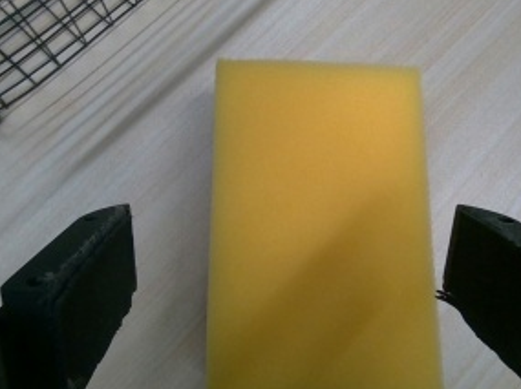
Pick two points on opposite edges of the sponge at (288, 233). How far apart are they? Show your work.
Actual span ~ 6.9 cm
Edges: (211, 233), (430, 233)
Span in the image = 430 - 211 = 219 px
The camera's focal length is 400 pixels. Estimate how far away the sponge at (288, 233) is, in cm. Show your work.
Distance = focal length * actual span / span in the image = 400 * 6.9 / 219 = 12.6 cm
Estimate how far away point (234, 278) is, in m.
0.12
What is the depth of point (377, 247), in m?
0.12
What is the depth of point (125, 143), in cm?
15.5
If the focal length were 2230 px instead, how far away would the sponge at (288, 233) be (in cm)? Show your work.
Distance = focal length * actual span / span in the image = 2230 * 6.9 / 219 = 70.3 cm
